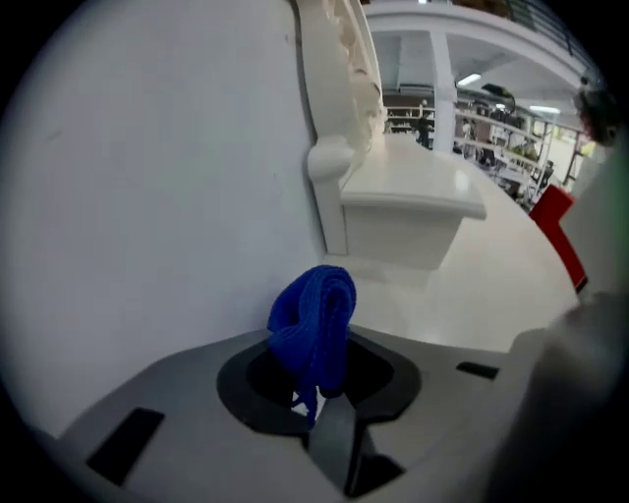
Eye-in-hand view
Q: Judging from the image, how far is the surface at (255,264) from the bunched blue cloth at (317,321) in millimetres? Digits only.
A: 53
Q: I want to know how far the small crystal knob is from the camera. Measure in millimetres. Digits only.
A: Not in this picture.
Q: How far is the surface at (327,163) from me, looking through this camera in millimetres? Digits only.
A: 118
